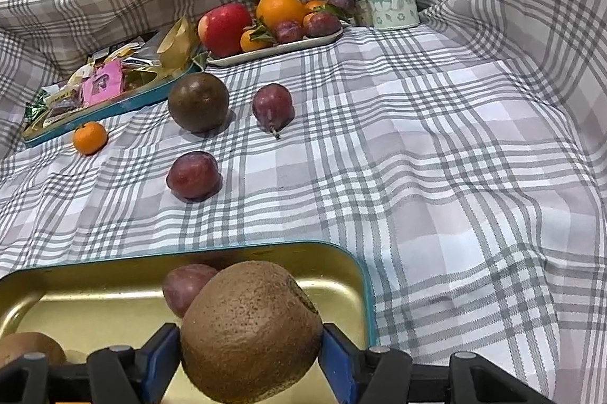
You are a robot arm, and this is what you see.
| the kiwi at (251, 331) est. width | 5 centimetres |
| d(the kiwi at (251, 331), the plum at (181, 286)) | 13 centimetres |
